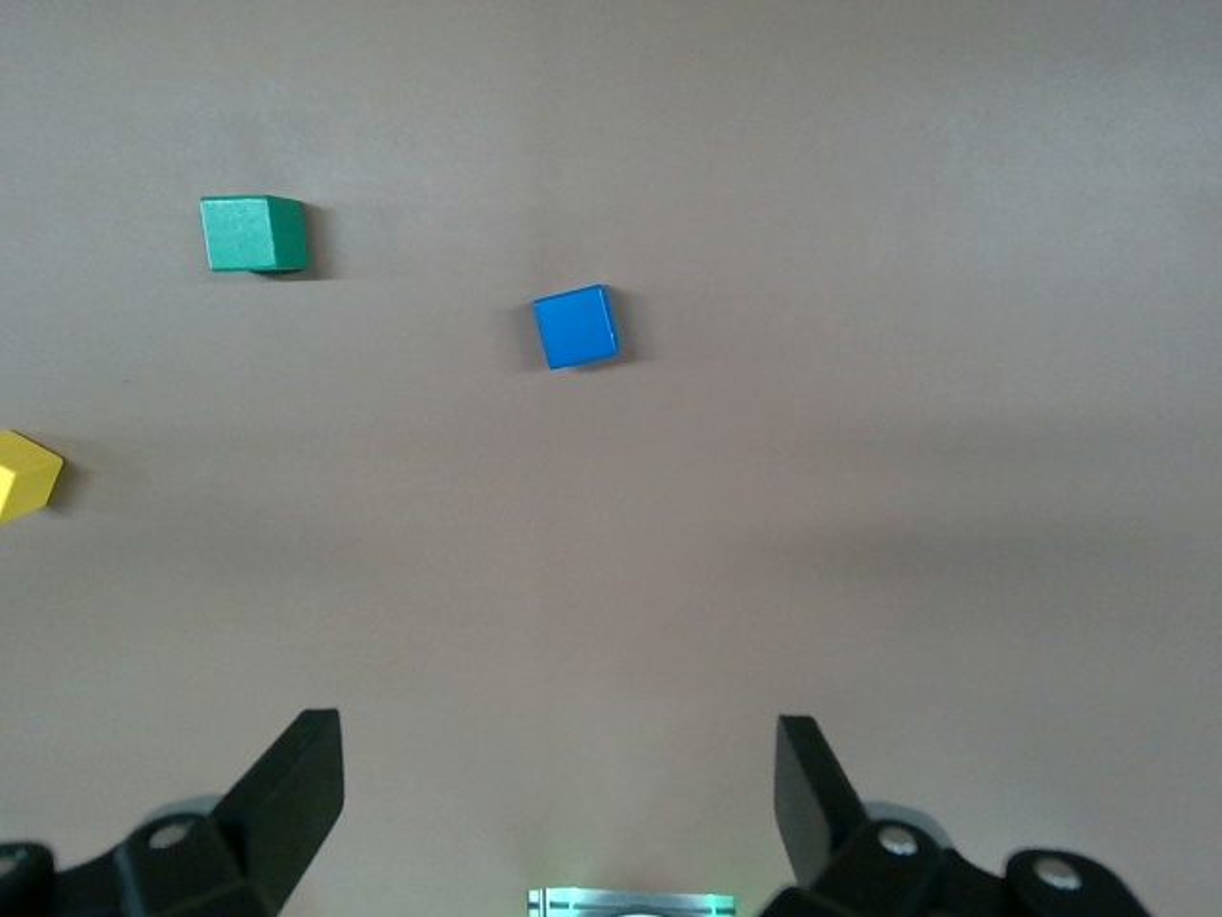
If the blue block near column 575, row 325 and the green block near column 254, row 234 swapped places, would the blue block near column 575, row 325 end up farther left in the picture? Yes
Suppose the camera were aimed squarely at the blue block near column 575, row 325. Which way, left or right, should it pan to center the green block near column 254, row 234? Left
